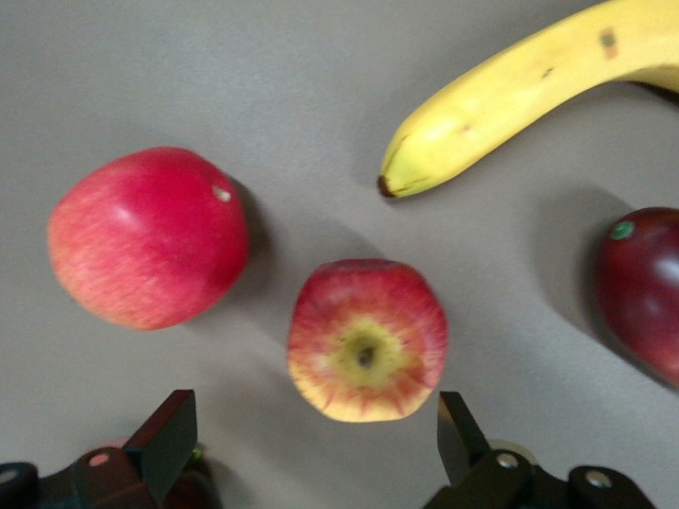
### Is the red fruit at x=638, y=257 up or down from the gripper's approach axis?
Up

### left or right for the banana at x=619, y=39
Right

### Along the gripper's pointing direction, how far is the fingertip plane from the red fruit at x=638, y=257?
About 1.0 cm

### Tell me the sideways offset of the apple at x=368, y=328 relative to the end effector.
Right: 2.0 cm

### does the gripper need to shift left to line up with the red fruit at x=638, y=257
No

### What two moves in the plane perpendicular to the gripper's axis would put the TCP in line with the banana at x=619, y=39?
Right: 12.2 cm, up: 15.0 cm

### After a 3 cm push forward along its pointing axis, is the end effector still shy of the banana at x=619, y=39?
No

